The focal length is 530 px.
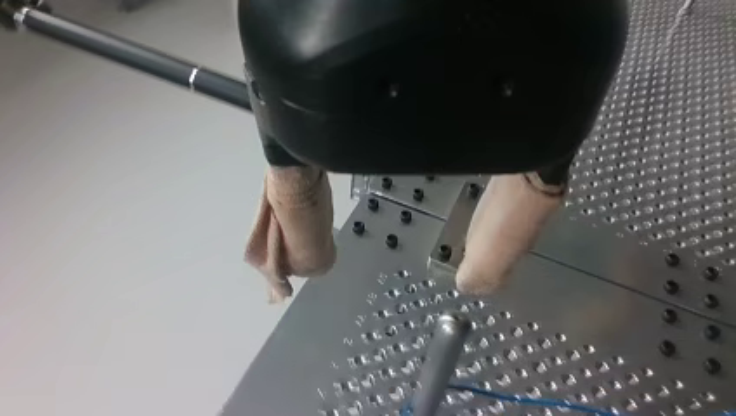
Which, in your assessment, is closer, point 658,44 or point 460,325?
point 460,325

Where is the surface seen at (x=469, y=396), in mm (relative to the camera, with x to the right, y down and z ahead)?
(62, 111, 341)

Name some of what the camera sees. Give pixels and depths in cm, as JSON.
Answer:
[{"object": "post", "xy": [438, 356], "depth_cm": 20.1}]

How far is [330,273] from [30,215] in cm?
122.9

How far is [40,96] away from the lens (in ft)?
5.301

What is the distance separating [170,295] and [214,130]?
0.602 metres

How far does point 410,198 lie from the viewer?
0.456 meters

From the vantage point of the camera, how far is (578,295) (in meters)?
0.403

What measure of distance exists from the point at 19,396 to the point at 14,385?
2.8 centimetres

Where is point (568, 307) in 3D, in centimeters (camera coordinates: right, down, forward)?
(14.5, 6.2, 39.4)

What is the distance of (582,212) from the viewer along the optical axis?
0.466 meters

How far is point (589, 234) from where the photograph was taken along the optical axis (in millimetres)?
447

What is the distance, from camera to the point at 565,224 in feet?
1.488

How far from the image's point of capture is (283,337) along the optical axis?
35.7 centimetres

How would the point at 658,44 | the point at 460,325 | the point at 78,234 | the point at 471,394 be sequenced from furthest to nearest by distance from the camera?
the point at 78,234
the point at 658,44
the point at 471,394
the point at 460,325

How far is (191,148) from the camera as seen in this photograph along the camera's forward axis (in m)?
1.549

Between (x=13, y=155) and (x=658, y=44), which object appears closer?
(x=658, y=44)

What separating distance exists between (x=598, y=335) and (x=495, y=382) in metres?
0.090
